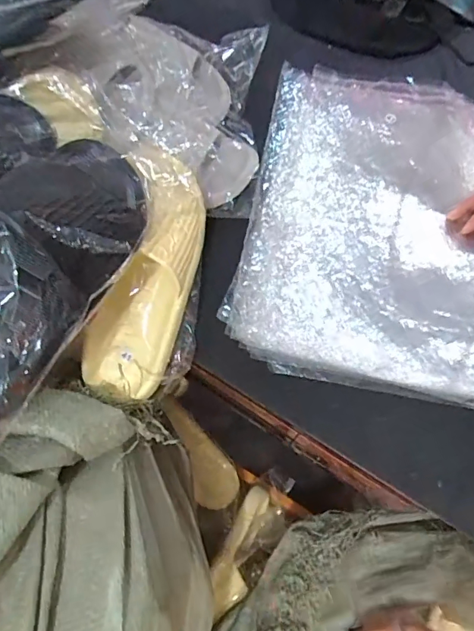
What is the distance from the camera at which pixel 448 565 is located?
51.0cm

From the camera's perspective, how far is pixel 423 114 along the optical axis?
596mm

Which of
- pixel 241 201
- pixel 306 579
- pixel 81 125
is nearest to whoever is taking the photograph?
pixel 81 125

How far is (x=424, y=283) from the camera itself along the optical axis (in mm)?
492

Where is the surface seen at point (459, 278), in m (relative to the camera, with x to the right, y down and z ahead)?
(0.241, -0.038, 0.500)

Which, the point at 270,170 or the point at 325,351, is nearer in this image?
the point at 325,351

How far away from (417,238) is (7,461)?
0.477 m

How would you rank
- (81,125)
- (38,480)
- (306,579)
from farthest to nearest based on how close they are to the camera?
(306,579) > (81,125) > (38,480)

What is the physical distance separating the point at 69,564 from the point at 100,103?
0.417 m

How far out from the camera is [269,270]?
1.531ft

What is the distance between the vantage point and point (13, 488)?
31.2 centimetres

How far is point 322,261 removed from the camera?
1.585 feet

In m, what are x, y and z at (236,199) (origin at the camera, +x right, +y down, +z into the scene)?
(-0.002, -0.132, 0.527)

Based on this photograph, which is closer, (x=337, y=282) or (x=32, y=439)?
(x=32, y=439)

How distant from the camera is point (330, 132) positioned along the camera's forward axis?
1.845ft

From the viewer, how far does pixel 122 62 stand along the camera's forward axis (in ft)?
1.608

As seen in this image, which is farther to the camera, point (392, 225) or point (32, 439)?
point (392, 225)

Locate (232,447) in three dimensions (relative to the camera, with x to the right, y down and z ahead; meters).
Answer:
(-0.012, 0.346, 1.133)

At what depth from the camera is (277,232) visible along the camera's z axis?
492 millimetres

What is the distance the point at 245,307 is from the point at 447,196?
30.4 centimetres

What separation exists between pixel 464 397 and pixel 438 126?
0.360m

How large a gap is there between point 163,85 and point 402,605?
2.138ft

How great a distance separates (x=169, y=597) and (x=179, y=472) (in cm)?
13.3
